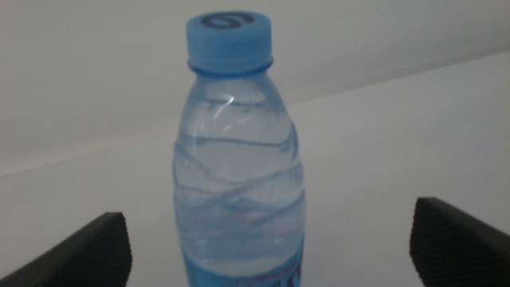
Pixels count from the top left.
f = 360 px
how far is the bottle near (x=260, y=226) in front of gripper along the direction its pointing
0.129 m
